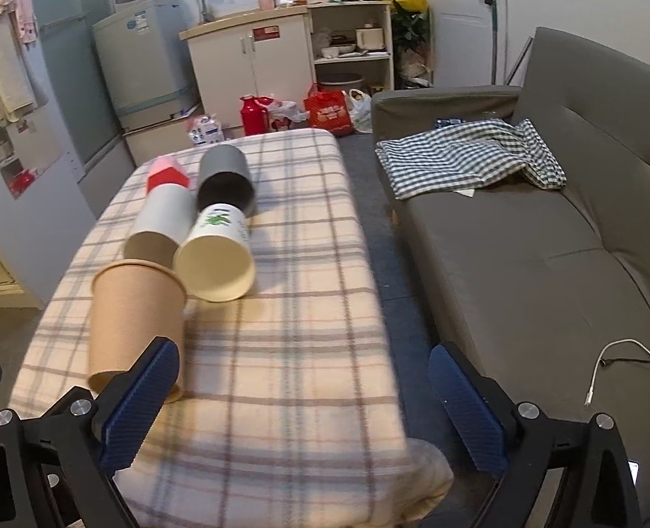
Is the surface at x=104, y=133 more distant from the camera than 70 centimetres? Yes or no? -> yes
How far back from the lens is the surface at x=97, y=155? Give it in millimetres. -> about 1416 millimetres
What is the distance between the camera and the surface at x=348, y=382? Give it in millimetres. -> about 219 millimetres
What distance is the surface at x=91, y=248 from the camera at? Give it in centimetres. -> about 36.6 centimetres
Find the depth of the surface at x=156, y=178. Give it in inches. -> about 14.6 inches
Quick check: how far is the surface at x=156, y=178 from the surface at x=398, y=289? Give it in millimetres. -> about 735 millimetres
